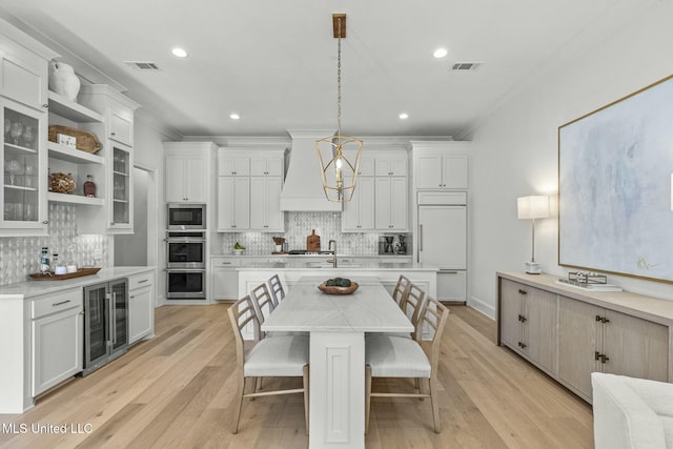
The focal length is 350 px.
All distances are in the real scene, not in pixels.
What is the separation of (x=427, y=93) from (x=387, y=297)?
2798 millimetres

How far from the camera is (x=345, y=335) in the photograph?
6.68 ft

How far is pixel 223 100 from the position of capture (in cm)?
465

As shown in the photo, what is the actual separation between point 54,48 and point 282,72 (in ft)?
6.84

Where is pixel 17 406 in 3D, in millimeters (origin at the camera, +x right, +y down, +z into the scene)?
(-2212, 1261, 2455)

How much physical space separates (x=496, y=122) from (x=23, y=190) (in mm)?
5312

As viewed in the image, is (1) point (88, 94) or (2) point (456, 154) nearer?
(1) point (88, 94)

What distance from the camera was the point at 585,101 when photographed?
3.18 metres

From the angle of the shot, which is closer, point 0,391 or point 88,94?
point 0,391

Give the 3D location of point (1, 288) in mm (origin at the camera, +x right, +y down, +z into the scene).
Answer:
(-2517, 482, 2662)

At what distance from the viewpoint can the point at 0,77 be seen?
2.54 m

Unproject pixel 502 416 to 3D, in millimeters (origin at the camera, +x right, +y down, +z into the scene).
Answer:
(1134, 1318, 2426)

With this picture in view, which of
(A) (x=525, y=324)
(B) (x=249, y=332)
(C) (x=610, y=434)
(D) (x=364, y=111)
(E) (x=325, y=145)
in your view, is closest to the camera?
(C) (x=610, y=434)

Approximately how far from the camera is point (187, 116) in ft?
17.5

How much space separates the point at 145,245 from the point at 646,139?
6.23 meters

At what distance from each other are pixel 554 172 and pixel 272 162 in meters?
4.27

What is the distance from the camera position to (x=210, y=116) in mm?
5336

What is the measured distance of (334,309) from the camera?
239cm

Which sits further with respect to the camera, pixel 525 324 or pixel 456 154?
pixel 456 154

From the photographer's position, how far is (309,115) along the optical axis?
17.1 feet

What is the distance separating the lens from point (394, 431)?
225 cm

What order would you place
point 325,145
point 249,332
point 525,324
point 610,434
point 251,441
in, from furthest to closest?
1. point 325,145
2. point 249,332
3. point 525,324
4. point 251,441
5. point 610,434

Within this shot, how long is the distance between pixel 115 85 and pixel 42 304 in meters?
2.72
